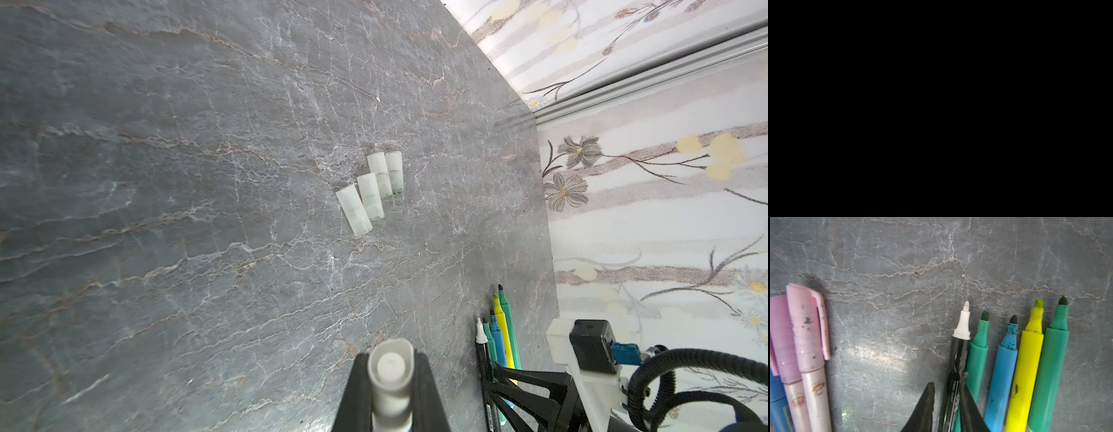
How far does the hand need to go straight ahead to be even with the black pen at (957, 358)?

Something like 1.0 centimeters.

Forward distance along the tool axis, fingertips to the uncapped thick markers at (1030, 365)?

Around 1.1 centimeters to go.

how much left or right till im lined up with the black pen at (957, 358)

1.0 centimeters to the right to line up with the black pen at (957, 358).

